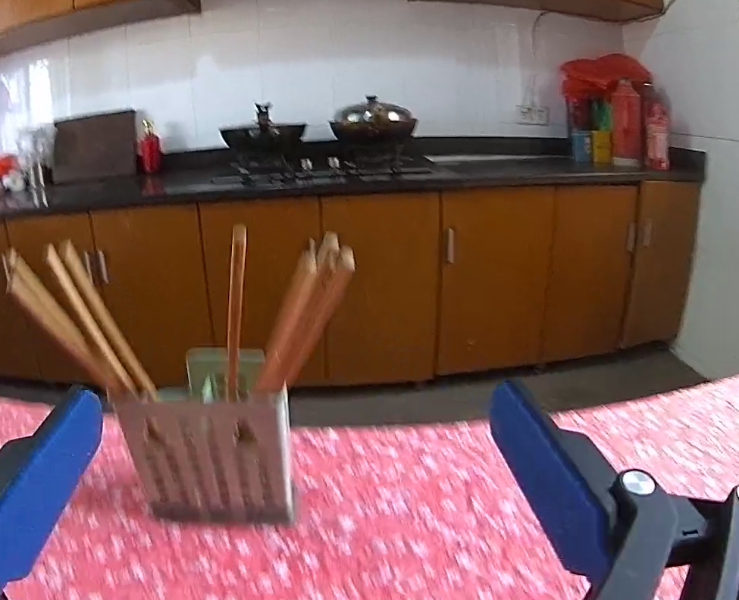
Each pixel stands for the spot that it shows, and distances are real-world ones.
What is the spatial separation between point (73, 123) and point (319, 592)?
6.827ft

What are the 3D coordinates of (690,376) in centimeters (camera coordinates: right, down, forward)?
(137.6, 35.4, 163.4)

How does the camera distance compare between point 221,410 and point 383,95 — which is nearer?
point 221,410

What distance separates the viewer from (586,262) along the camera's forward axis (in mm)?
1584

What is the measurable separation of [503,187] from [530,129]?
28.12 inches

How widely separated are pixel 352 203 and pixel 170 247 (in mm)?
602

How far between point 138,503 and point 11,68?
2293 millimetres

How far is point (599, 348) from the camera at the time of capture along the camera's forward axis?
5.694ft

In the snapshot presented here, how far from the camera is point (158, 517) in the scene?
1.188 ft

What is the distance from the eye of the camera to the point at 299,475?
0.436m

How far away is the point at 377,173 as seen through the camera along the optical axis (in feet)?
4.868

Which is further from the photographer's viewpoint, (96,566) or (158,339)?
(158,339)

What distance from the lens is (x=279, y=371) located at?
0.990ft

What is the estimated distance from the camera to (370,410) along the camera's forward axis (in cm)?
159.4

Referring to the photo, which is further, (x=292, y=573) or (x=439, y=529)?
(x=439, y=529)

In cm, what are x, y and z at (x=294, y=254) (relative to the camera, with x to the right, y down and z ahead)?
(-23.5, -14.2, 145.8)

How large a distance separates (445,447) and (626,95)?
5.725 ft

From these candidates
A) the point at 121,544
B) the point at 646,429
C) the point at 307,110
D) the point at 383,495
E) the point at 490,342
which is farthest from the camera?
the point at 307,110

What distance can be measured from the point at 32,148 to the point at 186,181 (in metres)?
0.885

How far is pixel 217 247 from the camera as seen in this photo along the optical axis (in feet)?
4.654

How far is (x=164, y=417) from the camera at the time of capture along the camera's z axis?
31.1cm

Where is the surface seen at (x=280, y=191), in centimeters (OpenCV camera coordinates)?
(-26.9, -33.0, 137.7)

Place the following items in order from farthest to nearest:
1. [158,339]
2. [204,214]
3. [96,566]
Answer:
[158,339]
[204,214]
[96,566]
